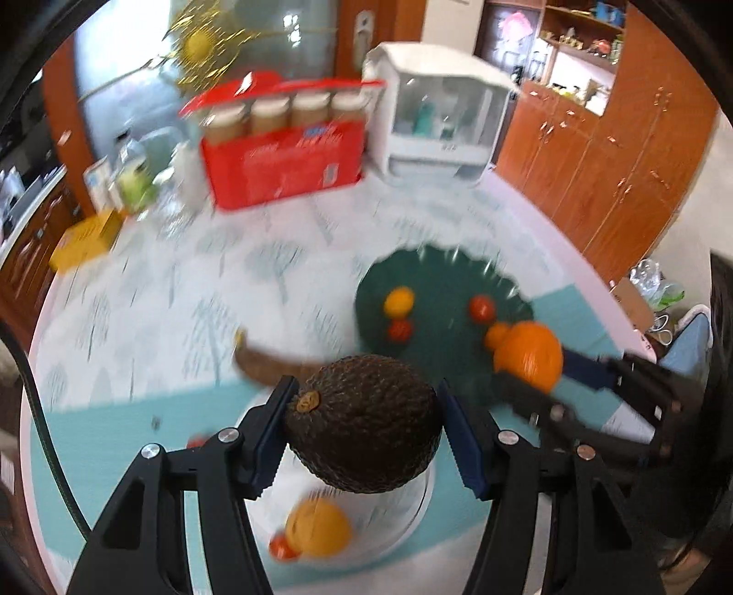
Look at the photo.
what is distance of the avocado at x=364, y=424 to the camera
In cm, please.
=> Close to 8.3cm.
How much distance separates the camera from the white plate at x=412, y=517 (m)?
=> Approximately 0.211m.
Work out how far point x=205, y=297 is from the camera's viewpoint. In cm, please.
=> Looks like 33.4cm.
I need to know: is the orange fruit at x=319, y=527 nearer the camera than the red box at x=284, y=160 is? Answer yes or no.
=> yes
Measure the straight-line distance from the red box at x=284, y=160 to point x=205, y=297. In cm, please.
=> Roughly 25.3cm in a straight line.
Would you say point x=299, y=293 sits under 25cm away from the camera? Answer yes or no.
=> no
